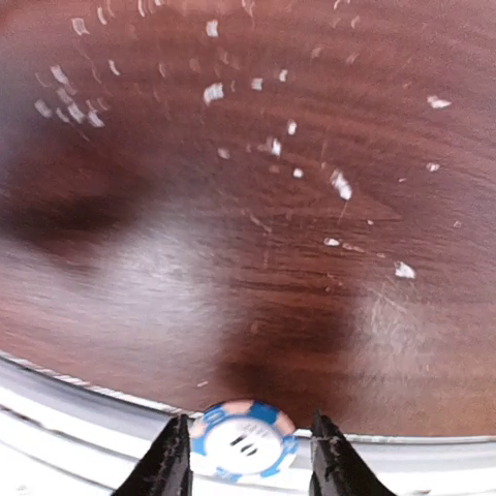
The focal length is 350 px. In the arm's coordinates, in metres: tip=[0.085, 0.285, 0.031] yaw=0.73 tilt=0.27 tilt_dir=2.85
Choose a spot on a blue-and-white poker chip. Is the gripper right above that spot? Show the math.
Blue-and-white poker chip: at (244, 441)
Spot straight below the gripper: (258, 390)
Offset right in the image ≈ -0.006 m
Offset up in the image ≈ -0.024 m
Image right, in the arm's axes = (cos(yaw), sin(yaw)) = (cos(0.73), sin(0.73)) = (0.745, 0.667)
Image up, in the arm's axes = (-sin(yaw), cos(yaw)) = (-0.667, 0.745)
Move = offset right · image right + offset up · image up = -0.006 · (0.745, 0.667) + (-0.024) · (-0.667, 0.745) = (0.012, -0.022) m
New position = tip + move = (0.085, 0.285) + (0.012, -0.022) = (0.097, 0.263) m
Distance to move = √(0.012² + (-0.022)²) = 0.025 m
Lined up (within 0.02 m)? 0.025 ≥ 0.02, so no
